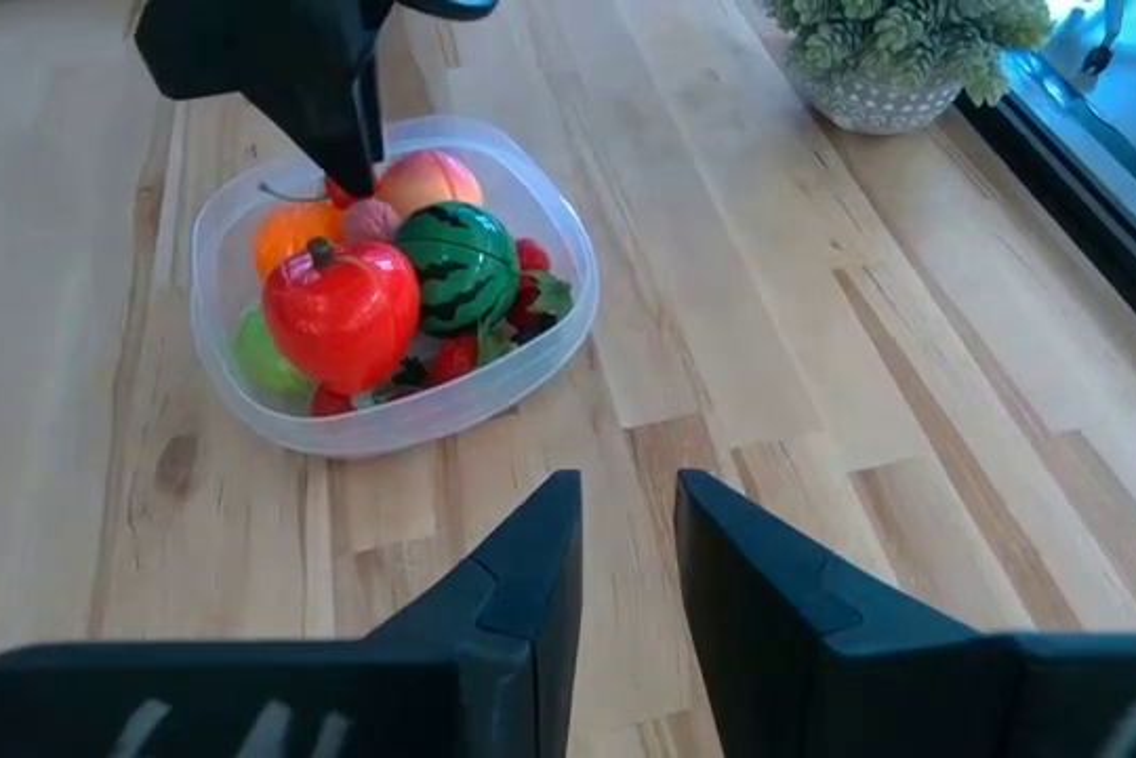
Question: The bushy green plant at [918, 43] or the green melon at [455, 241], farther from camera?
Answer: The bushy green plant

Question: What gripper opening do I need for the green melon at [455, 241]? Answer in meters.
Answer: Approx. 0.04 m

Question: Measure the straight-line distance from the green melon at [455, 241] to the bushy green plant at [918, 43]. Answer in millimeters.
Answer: Approx. 260 mm

